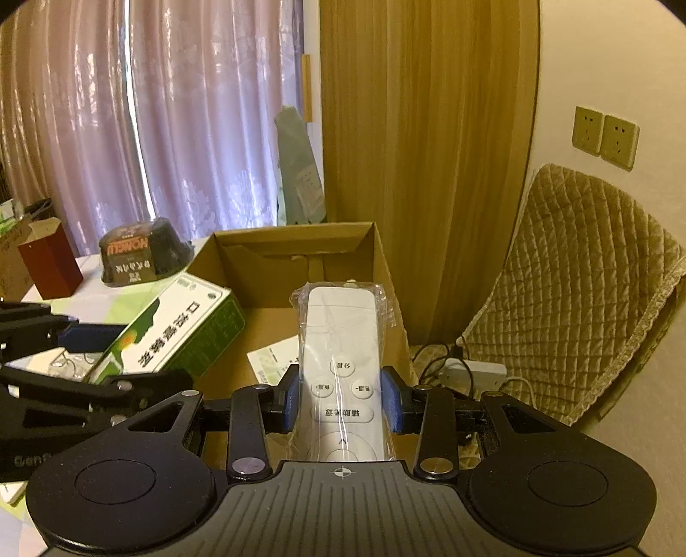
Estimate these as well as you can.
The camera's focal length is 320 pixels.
what depth is the spot at 145,72 at
Measure in mm. Roughly is fine. Write numbers in words.
Answer: Nine hundred fifty-eight millimetres
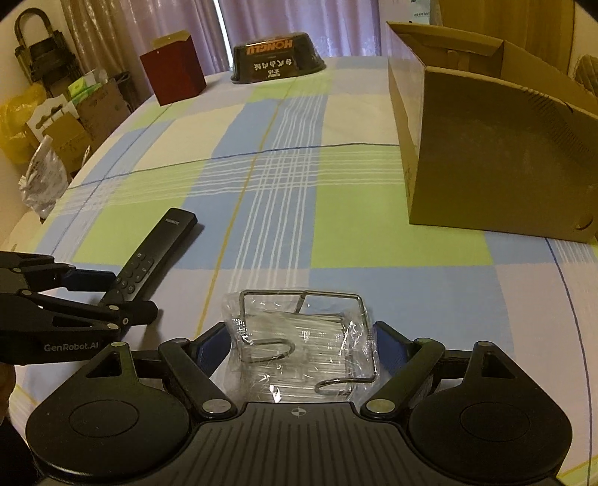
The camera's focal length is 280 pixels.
what depth is the spot at 64,175 at
Measure in mm. Roughly is fine. Write numbers in words.
Answer: Eight hundred thirty-seven millimetres
